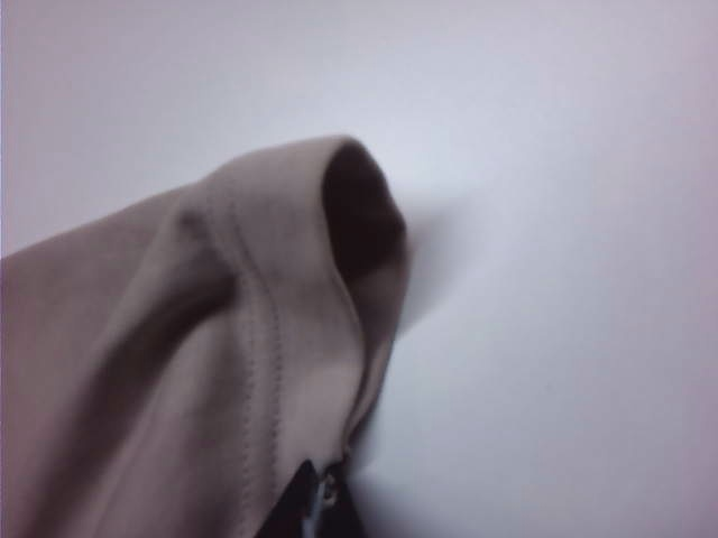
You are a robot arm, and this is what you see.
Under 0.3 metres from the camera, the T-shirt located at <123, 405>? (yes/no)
Yes.
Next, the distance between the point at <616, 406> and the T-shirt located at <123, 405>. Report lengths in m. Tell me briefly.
I'd say 0.109 metres.
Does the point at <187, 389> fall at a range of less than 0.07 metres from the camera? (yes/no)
No.
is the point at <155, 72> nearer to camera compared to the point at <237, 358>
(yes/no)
No.
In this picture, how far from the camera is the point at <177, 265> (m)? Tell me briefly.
0.116 metres.
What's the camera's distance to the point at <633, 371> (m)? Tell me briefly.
It's roughly 0.098 metres from the lens.
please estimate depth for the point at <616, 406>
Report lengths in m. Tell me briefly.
It's about 0.098 metres away.
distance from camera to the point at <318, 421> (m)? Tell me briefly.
0.106 metres, roughly.
